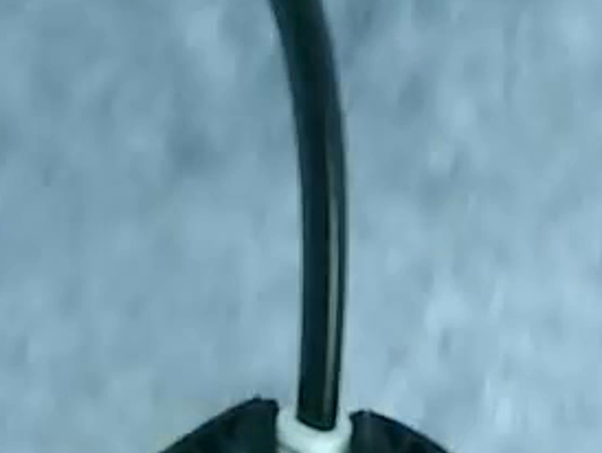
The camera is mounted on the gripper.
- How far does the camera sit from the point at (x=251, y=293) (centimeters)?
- 15.2 cm.
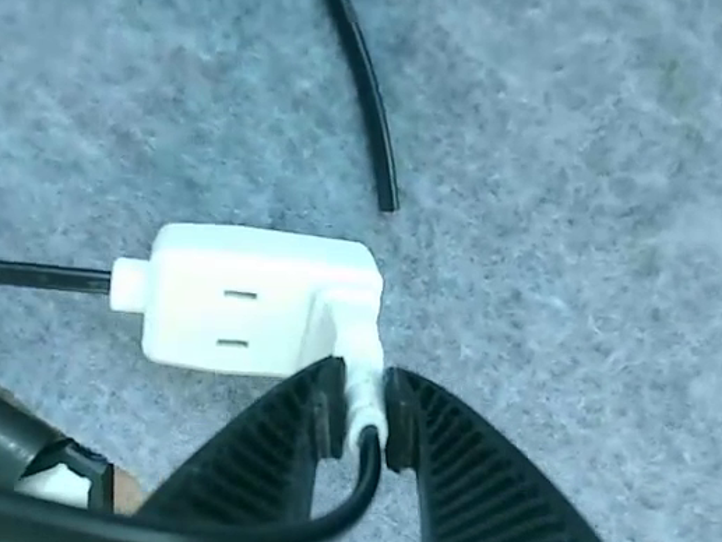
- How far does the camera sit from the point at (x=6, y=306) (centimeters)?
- 14.7 cm.
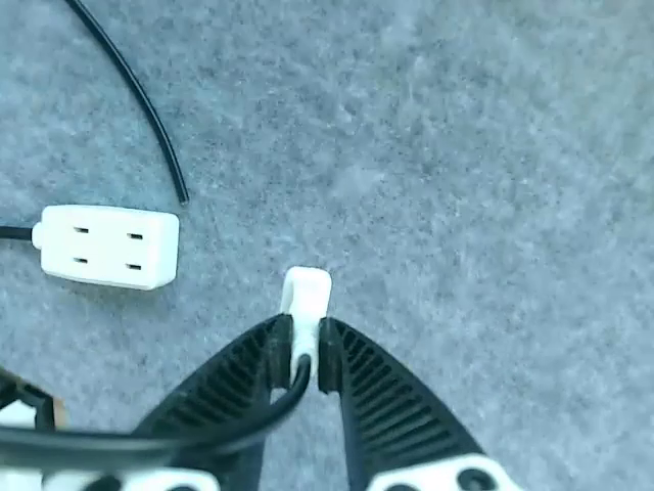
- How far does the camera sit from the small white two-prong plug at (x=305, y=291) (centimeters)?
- 14.7 cm.
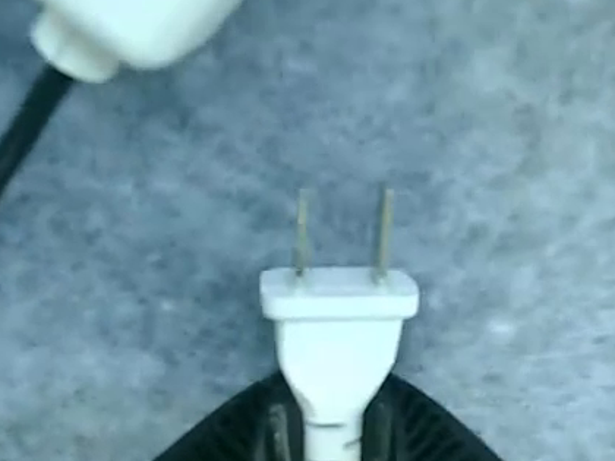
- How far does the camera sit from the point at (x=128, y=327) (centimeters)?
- 13.2 cm.
